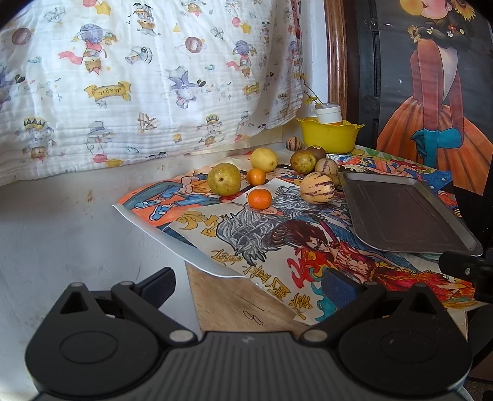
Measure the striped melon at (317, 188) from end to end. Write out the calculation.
Actual size ≈ 5.3 cm
Endpoints: (299, 188), (334, 188)
Size in the image = 334 − 299 = 35 px
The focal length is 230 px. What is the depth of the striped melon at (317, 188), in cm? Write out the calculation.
Depth = focal length × actual size ÷ size in the image = 230 × 5.3 ÷ 35 = 34.8 cm
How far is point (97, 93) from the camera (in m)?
0.24
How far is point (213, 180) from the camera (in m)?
0.34
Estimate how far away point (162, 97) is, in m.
0.31
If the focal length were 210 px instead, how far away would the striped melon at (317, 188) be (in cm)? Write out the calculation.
Depth = focal length × actual size ÷ size in the image = 210 × 5.3 ÷ 35 = 31.8 cm
